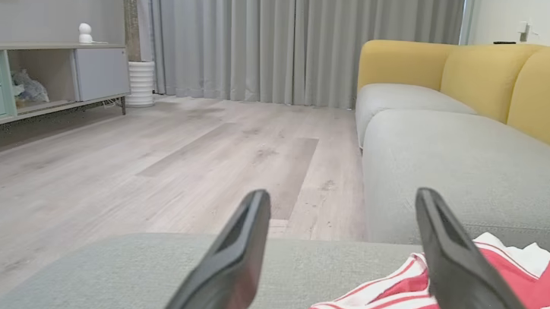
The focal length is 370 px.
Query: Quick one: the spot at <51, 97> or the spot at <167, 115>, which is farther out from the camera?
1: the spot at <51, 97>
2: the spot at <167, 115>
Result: 2
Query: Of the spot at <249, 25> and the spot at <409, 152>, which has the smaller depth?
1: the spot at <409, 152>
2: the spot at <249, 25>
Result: 1
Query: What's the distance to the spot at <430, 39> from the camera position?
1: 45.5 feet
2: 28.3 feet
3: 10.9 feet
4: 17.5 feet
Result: 3
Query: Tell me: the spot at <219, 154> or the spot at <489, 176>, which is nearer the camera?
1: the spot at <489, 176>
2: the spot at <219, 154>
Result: 1
